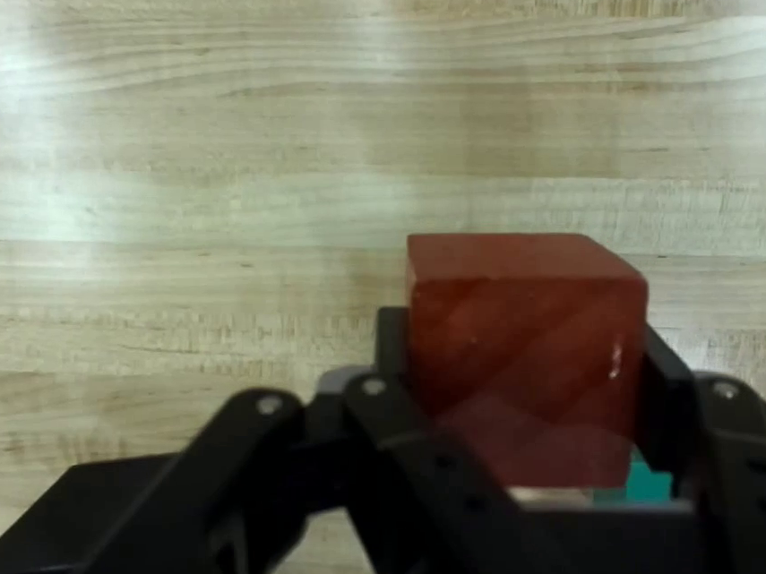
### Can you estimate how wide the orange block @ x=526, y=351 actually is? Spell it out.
Fifty millimetres.

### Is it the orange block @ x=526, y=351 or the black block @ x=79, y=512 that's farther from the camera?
The black block.

